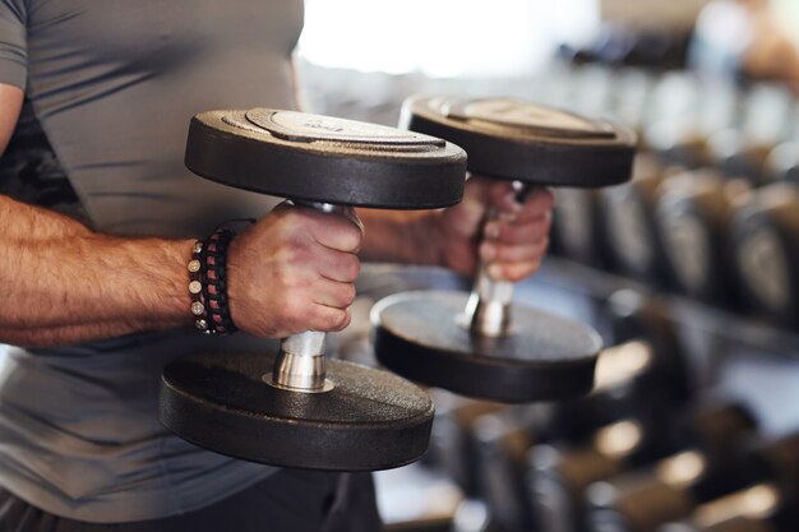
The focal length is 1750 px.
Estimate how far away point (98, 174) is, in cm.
132.8
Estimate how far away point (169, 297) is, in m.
1.220
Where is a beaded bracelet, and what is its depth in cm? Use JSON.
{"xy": [212, 281], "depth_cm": 120.7}
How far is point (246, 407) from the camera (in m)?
1.194
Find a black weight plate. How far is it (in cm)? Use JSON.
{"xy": [326, 160], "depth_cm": 112.4}
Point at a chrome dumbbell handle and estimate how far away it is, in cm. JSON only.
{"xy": [303, 346], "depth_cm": 125.6}
